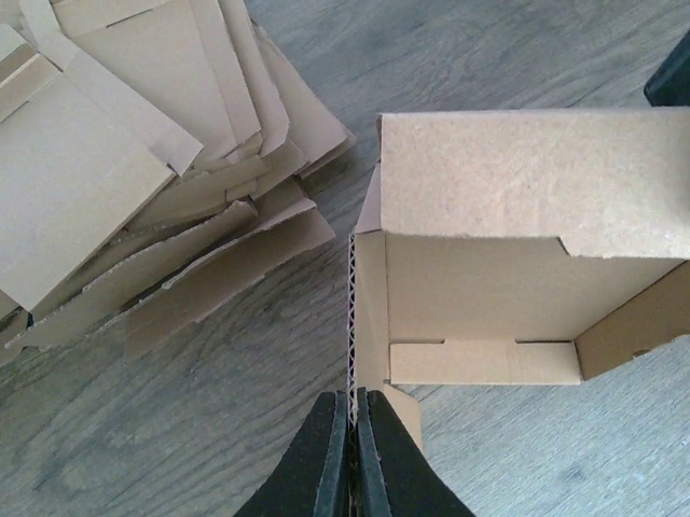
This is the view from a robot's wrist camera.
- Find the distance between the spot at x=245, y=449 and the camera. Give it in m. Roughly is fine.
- It's roughly 0.30 meters from the lens.
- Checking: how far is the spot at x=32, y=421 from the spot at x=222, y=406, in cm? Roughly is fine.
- Best guess: 15 centimeters.
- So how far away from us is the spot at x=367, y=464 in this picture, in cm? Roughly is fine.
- The camera is 6 centimeters from the spot at x=367, y=464.
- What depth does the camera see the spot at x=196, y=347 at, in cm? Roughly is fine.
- I'd say 33 centimeters.
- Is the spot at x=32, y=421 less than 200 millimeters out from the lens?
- no
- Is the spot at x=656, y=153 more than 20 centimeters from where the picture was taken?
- no
